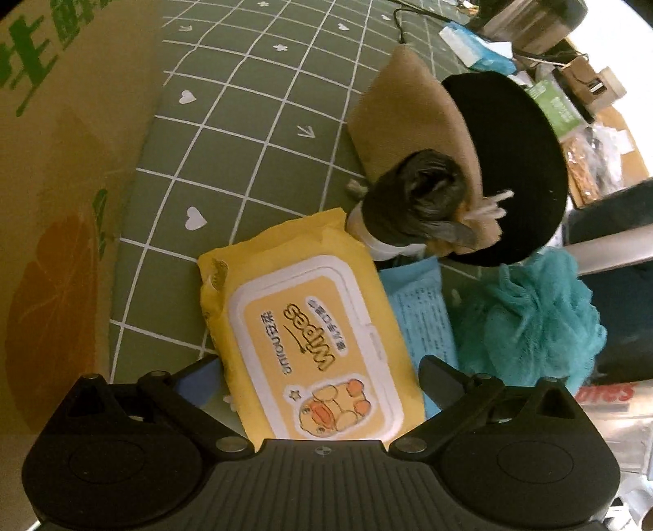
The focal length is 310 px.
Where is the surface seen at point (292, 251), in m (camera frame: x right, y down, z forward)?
(-0.014, -0.014, 0.136)

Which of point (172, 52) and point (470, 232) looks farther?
point (172, 52)

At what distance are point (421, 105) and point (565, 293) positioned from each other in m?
0.127

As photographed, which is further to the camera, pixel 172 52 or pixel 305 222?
pixel 172 52

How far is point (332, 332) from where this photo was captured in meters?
0.128

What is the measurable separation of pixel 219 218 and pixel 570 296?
20.5cm

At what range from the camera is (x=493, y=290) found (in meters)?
0.151

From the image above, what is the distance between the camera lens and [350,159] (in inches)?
8.18

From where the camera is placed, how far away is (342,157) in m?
0.205

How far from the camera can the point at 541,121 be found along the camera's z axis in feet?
0.414

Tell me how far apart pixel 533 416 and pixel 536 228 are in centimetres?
13.4

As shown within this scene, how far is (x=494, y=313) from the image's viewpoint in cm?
14.4

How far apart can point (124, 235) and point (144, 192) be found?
0.029 meters

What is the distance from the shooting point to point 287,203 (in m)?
0.185

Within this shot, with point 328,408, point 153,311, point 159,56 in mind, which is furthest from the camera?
point 159,56

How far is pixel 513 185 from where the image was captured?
14.2 centimetres

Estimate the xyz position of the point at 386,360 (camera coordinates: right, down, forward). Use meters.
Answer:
(0.028, 0.034, 0.130)

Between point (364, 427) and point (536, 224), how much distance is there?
0.152 meters

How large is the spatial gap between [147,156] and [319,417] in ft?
0.596

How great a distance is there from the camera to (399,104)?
14.9cm

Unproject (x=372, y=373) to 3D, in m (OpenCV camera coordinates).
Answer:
(0.021, 0.040, 0.128)

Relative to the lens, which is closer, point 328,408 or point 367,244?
point 328,408

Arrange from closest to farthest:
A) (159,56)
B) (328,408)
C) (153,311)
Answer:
(328,408), (153,311), (159,56)
